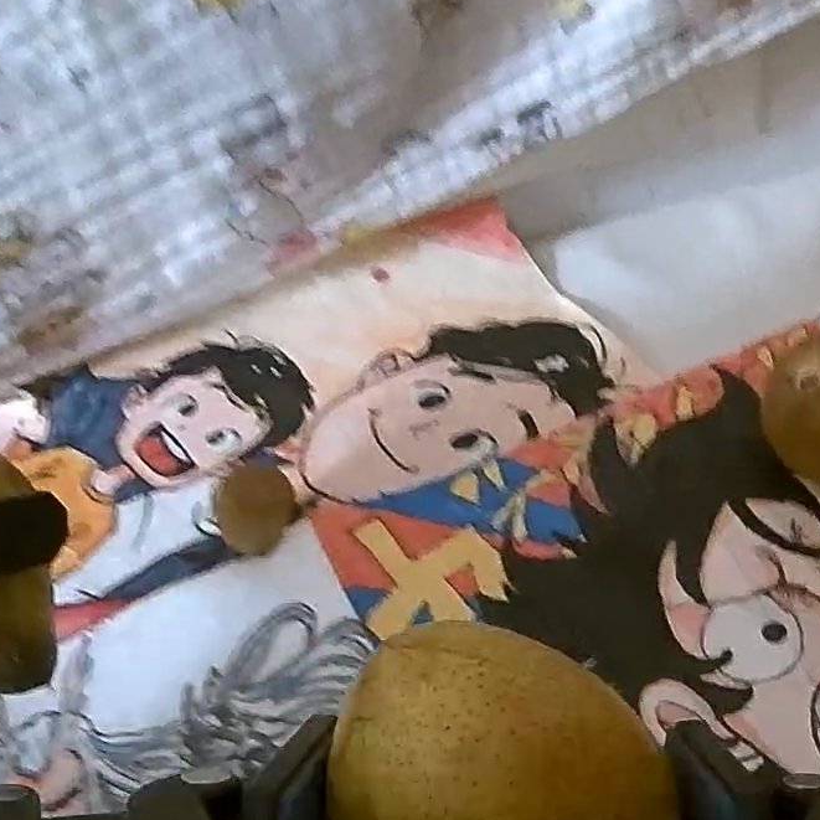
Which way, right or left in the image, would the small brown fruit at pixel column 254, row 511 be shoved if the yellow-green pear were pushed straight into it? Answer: Left
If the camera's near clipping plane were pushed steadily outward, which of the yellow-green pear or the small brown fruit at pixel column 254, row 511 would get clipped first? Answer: The yellow-green pear
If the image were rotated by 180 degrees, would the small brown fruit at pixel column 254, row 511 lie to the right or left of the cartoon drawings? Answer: Right
